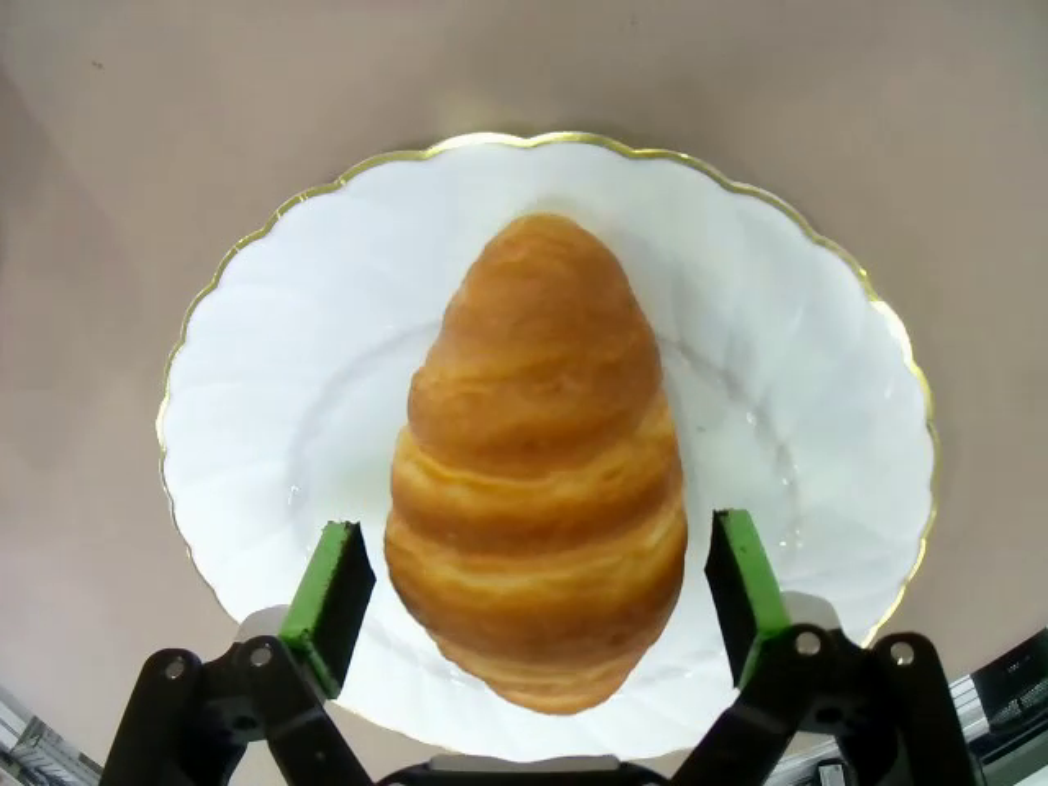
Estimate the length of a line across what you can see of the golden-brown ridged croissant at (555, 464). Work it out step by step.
True span ≈ 5.6 cm
Opposite edges: (397, 450), (681, 476)
Span in pixels = √((681 - 397)² + (476 - 450)²) = 285 px
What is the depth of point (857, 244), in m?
0.112
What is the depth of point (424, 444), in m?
0.110
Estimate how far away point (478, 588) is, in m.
0.108
